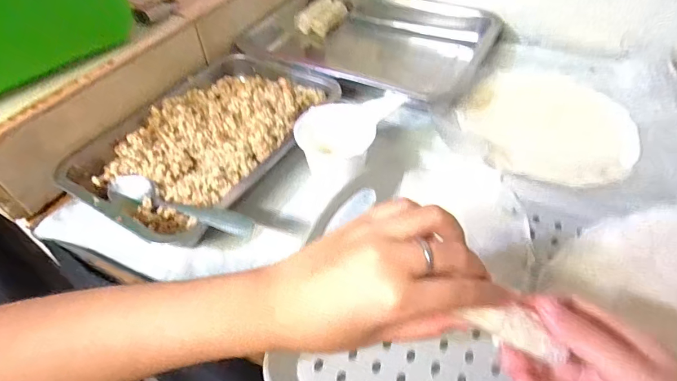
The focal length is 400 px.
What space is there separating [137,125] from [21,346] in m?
0.32

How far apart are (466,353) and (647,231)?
213mm

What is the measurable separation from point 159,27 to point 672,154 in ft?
2.08

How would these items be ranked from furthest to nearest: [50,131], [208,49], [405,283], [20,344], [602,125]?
1. [208,49]
2. [602,125]
3. [50,131]
4. [20,344]
5. [405,283]

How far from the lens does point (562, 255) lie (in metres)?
0.38

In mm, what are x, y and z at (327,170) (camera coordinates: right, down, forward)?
(-13, -24, 489)

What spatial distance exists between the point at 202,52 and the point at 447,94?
350 millimetres

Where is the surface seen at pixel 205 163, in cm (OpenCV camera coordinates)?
(-15.1, -3.0, 45.7)

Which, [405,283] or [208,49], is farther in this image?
[208,49]

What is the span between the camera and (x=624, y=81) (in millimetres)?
533

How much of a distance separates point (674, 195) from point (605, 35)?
295mm

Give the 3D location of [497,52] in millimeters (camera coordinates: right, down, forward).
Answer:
(250, -218, 636)

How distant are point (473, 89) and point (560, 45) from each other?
0.626 feet

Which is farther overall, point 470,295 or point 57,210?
point 57,210

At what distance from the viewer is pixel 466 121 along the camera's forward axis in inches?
20.46

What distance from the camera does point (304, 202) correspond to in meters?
0.46

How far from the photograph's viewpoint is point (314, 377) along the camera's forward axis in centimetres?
31.9

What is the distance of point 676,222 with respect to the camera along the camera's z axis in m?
0.38

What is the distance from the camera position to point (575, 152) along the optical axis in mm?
480

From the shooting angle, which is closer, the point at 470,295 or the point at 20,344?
the point at 470,295

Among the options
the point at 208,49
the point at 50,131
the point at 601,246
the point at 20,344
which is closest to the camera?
the point at 20,344

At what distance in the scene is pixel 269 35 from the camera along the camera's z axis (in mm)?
643

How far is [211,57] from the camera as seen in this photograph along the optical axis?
59.5 cm
